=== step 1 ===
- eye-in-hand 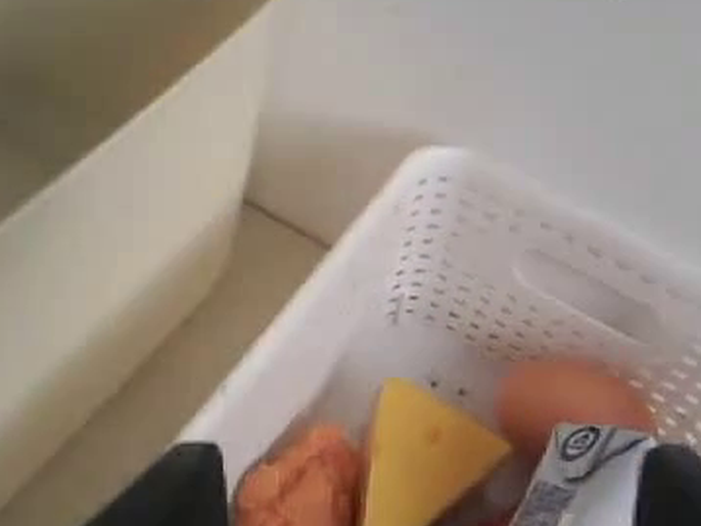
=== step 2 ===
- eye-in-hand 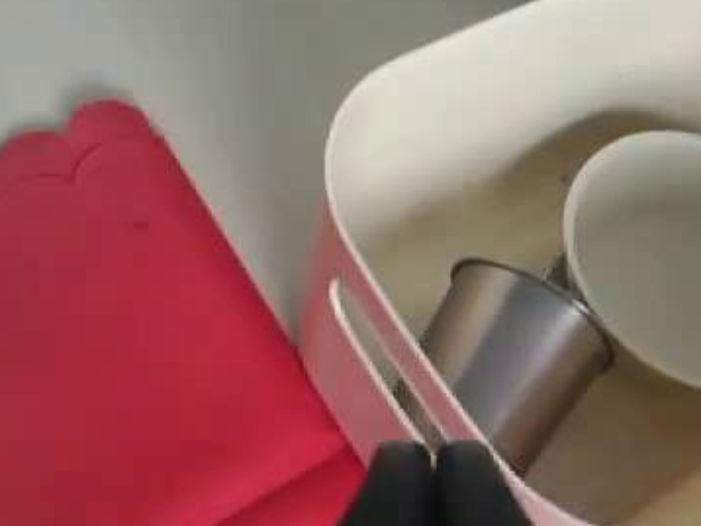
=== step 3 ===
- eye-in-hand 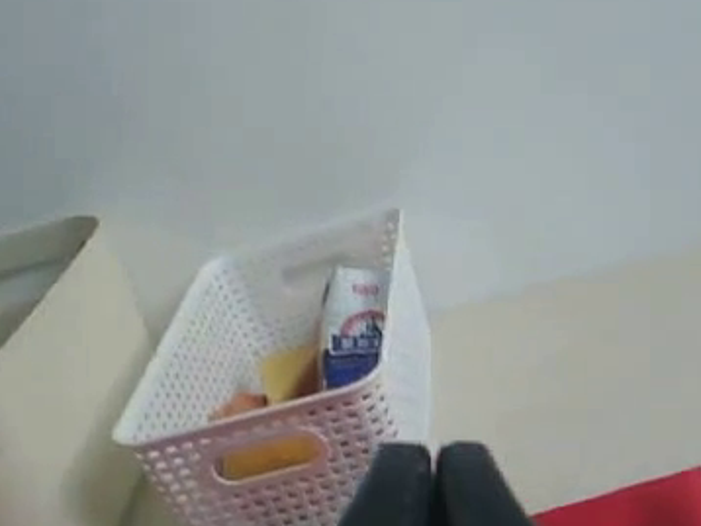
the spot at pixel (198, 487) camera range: 19.9 inches
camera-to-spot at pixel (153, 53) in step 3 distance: 24.3 inches
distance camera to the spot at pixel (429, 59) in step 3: 23.5 inches
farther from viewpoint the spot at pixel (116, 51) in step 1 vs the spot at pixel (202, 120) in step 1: The spot at pixel (116, 51) in step 1
